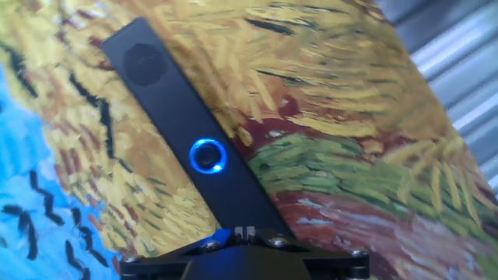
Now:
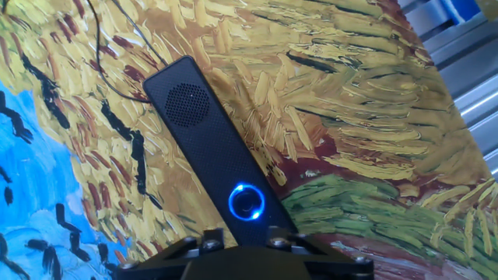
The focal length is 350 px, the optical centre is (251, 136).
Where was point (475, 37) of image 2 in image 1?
out of view
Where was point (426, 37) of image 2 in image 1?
out of view
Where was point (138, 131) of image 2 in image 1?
[104, 98]
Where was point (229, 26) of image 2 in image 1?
out of view
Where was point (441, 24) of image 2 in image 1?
out of view
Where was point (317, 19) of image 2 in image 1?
out of view
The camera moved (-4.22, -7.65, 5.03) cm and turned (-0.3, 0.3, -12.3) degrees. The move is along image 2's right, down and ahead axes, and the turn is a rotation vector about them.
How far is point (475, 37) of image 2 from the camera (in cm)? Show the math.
In image 1: out of view, so can't triangulate
Depth by eye ≈ 38.1 cm
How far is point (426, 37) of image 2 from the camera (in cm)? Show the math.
In image 1: out of view, so can't triangulate
Depth by eye ≈ 37.8 cm
